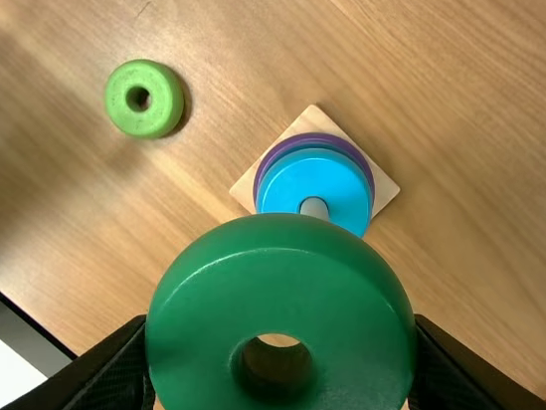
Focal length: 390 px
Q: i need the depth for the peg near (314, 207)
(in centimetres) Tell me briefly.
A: The z-distance from the camera to the peg near (314, 207) is 19.5 cm.
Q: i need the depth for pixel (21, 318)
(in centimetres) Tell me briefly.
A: The z-distance from the camera to pixel (21, 318) is 36.3 cm.
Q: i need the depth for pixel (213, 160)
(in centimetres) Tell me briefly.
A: The z-distance from the camera to pixel (213, 160) is 28.4 cm.
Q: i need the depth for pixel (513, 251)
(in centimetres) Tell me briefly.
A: The z-distance from the camera to pixel (513, 251) is 28.0 cm.
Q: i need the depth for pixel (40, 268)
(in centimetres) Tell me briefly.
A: The z-distance from the camera to pixel (40, 268) is 31.6 cm.
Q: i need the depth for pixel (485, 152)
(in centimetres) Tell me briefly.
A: The z-distance from the camera to pixel (485, 152) is 26.5 cm.
